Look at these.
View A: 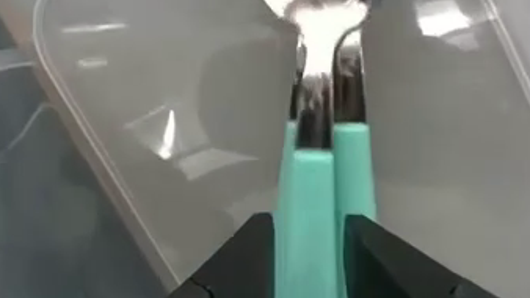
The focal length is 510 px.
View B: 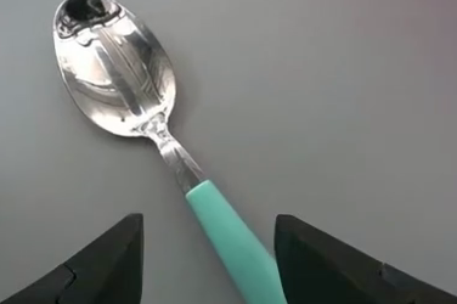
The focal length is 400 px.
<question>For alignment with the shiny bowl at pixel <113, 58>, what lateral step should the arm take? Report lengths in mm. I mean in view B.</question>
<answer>Estimate: 32 millimeters left.</answer>
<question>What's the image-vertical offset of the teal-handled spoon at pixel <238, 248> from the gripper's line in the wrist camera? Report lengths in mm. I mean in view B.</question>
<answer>I'd say 12 millimeters down.</answer>
